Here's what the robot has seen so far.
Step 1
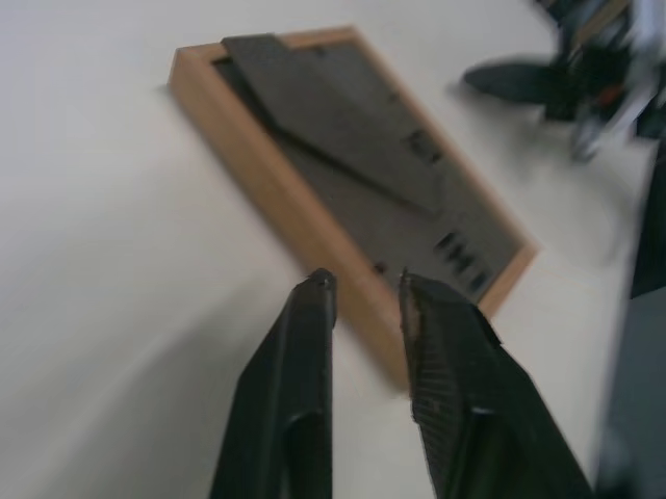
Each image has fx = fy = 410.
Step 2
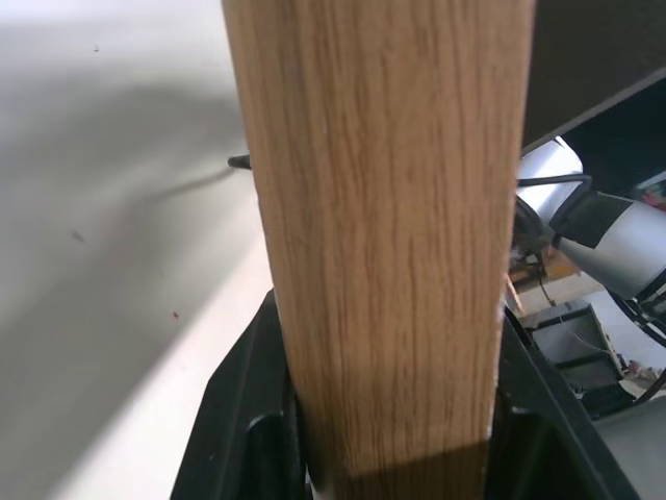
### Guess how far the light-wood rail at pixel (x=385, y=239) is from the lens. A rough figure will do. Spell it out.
fifty-four millimetres

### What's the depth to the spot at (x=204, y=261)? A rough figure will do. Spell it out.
two hundred sixty-nine millimetres

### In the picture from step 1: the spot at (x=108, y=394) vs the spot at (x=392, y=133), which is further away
the spot at (x=392, y=133)

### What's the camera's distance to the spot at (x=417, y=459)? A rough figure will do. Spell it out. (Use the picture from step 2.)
sixty-two millimetres

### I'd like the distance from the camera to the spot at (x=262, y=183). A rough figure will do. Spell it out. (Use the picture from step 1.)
one hundred sixty-two millimetres

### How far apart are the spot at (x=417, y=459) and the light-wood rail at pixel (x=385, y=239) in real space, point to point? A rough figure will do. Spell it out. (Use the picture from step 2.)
thirty-five millimetres

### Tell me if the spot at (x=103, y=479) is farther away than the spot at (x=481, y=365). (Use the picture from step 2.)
yep

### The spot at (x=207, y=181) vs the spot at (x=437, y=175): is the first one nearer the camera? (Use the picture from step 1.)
yep

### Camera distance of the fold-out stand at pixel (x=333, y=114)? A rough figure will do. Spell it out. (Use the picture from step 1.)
one hundred eighty-five millimetres

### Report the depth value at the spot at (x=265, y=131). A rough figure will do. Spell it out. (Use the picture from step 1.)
one hundred sixty-one millimetres

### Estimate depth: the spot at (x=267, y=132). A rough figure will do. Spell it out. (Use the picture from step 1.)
one hundred sixty-two millimetres

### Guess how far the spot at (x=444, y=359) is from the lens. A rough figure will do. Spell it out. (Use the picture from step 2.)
fifty-eight millimetres

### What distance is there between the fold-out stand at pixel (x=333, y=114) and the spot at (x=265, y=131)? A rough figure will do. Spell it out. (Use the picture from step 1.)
thirty-eight millimetres

